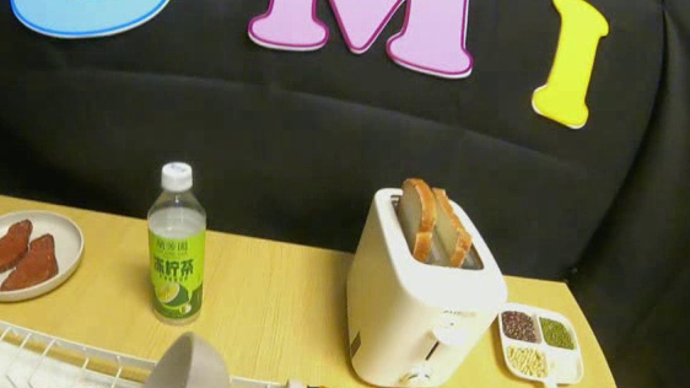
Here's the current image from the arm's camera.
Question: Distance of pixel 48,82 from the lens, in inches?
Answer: Roughly 18.6 inches.

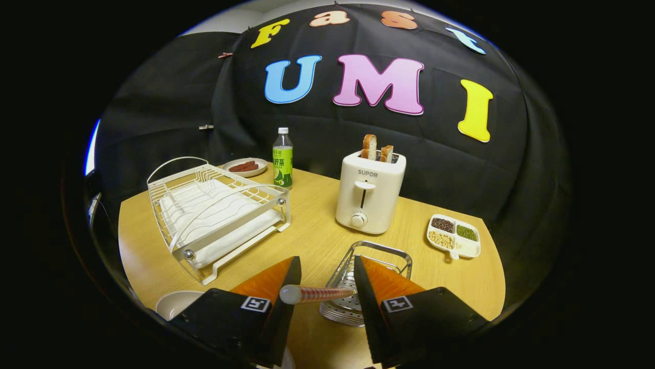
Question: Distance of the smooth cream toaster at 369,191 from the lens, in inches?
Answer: Roughly 11.4 inches.

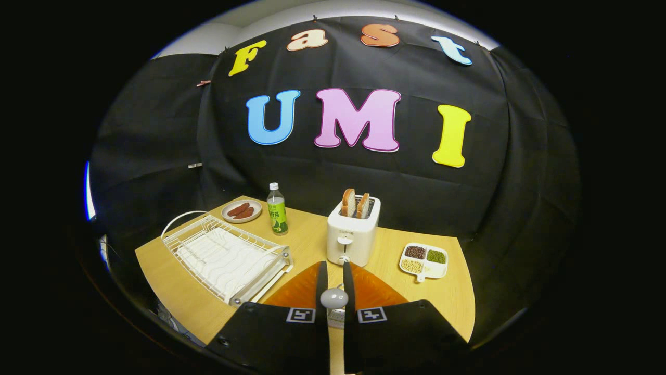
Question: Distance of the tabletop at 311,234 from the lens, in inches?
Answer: Roughly 23.2 inches.

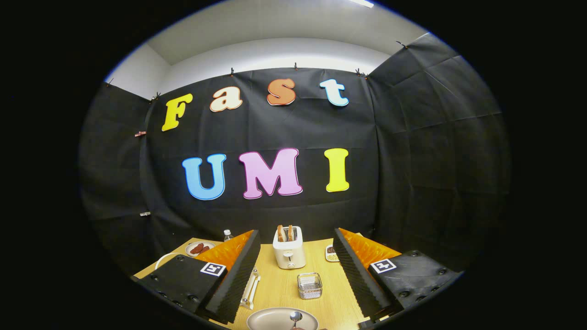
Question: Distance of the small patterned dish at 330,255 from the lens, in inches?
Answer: Roughly 22.6 inches.

